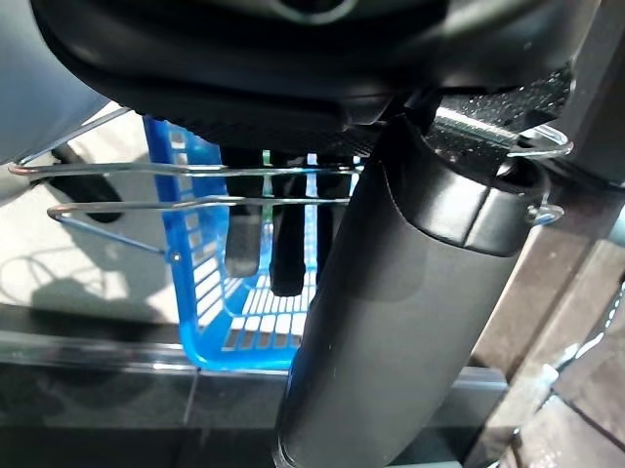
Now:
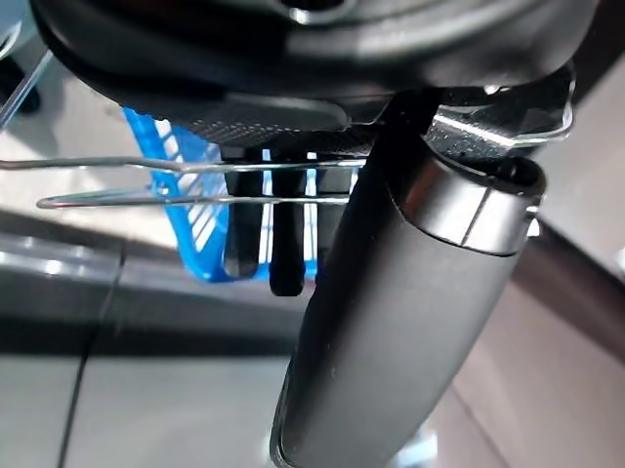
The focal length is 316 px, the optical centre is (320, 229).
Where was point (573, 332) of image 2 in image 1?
out of view
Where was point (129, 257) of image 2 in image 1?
hidden
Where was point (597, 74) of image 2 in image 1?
out of view
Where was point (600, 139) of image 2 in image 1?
out of view
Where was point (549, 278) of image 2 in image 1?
out of view
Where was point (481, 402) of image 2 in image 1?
out of view
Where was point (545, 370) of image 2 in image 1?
out of view
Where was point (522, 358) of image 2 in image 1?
out of view
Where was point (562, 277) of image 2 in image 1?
out of view
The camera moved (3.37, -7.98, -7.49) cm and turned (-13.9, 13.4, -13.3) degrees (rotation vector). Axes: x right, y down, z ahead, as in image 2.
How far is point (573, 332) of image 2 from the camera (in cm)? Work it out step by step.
Match in image 1: out of view, so can't triangulate
Estimated depth ~ 81.1 cm
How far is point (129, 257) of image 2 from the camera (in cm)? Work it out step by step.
Match in image 1: hidden, so can't triangulate
Estimated depth ~ 72.8 cm
